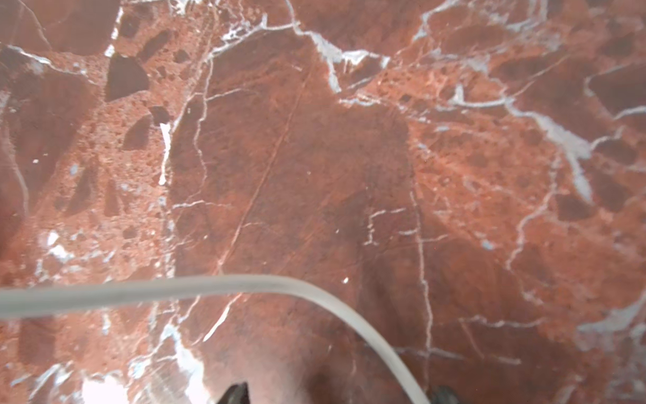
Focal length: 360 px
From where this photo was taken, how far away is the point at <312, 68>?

14.2 centimeters

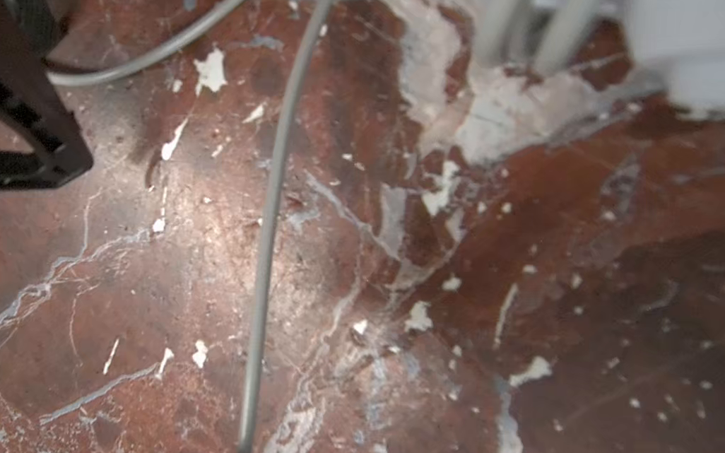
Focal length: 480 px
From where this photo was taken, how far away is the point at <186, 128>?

12.8 centimeters

